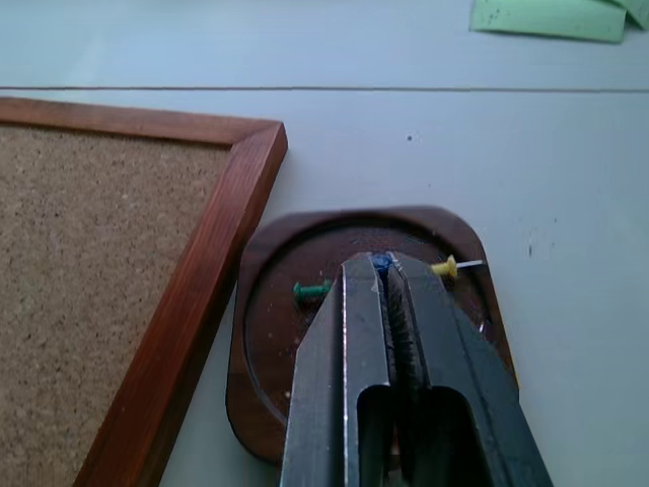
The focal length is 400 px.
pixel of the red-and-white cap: no red-and-white cap in view
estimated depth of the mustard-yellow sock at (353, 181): no mustard-yellow sock visible
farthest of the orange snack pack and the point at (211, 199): not in the image
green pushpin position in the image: (309, 290)
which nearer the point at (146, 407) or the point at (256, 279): the point at (146, 407)
